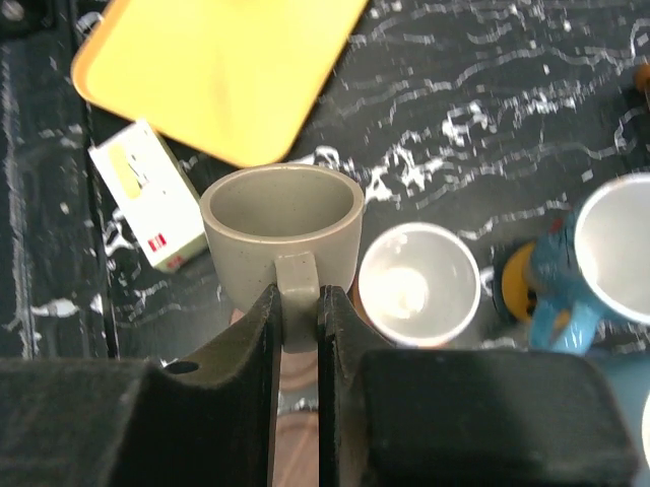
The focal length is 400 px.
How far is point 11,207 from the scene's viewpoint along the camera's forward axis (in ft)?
1.165

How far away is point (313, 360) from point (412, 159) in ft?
0.608

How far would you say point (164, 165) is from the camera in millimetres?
314

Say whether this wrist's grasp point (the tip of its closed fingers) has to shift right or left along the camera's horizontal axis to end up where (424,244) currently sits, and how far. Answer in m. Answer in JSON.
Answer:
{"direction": "right", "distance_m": 0.067}

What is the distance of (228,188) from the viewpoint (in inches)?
6.85

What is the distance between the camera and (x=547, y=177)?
330mm

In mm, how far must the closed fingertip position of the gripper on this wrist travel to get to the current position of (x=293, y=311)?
17

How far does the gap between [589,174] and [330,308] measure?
316 millimetres

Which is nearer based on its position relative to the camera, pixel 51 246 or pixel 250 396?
pixel 250 396

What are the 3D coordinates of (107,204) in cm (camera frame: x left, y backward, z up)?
(19.3, -35.0, 3.8)

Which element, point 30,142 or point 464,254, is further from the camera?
point 30,142

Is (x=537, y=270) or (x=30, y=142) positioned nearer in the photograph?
(x=537, y=270)

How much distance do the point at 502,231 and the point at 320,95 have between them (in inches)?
7.71

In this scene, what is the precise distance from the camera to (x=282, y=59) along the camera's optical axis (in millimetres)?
364

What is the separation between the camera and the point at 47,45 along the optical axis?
15.32 inches

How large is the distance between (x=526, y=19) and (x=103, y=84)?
395 millimetres

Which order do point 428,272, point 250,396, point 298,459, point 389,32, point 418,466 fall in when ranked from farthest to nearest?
point 389,32, point 298,459, point 428,272, point 250,396, point 418,466

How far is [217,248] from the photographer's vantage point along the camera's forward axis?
14.9 centimetres

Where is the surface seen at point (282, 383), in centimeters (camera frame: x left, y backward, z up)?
(3.3, -30.5, -10.4)

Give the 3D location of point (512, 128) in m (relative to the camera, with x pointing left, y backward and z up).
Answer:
(-0.160, -0.341, 0.102)

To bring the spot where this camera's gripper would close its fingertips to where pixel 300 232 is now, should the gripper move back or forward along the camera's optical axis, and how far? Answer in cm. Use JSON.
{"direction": "forward", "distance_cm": 4.6}

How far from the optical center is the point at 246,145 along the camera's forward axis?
349 mm

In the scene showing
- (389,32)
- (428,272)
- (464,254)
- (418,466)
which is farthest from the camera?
(389,32)

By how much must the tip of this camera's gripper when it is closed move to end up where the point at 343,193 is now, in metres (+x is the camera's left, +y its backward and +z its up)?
(-0.016, -0.024, 0.040)

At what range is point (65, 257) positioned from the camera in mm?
345

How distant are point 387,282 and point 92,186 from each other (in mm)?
279

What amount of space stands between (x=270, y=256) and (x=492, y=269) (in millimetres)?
235
